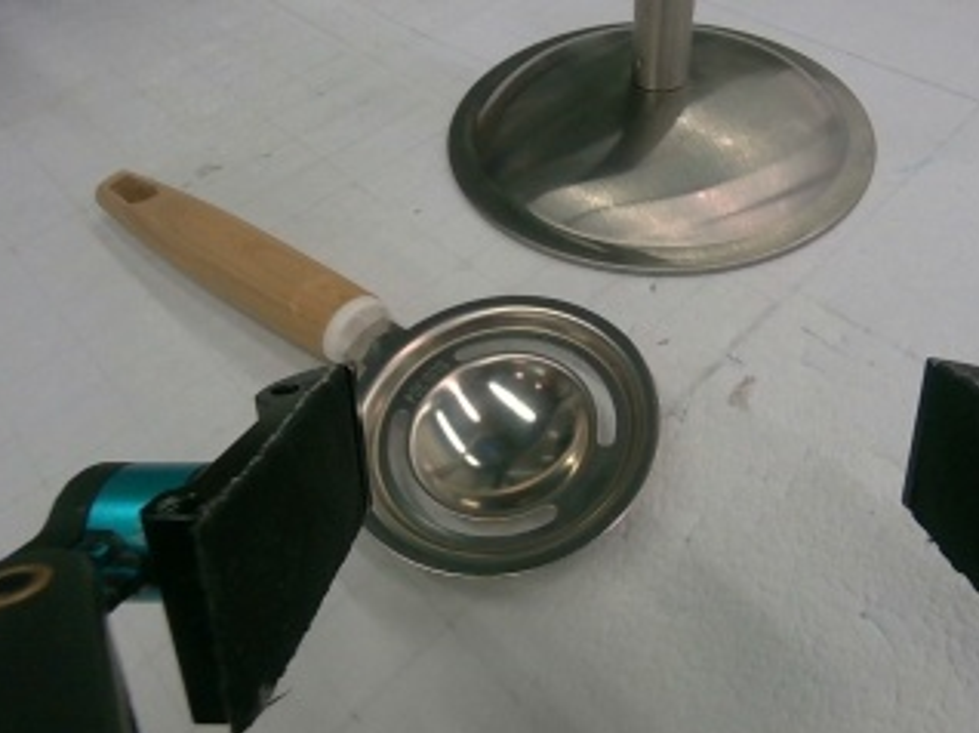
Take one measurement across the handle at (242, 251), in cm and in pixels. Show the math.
True size ≈ 2.1 cm
Edges: (218, 294), (257, 228)
Size in pixels = √((257 − 218)² + (294 − 228)²) = 77 px
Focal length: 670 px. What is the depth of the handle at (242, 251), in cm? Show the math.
Depth = focal length × true size ÷ size in pixels = 670 × 2.1 ÷ 77 = 18.3 cm
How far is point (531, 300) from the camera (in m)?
0.176
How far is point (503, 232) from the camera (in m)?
0.205
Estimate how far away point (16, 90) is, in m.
0.278
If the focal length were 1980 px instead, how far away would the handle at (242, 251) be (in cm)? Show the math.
Depth = focal length × true size ÷ size in pixels = 1980 × 2.1 ÷ 77 = 54.0 cm
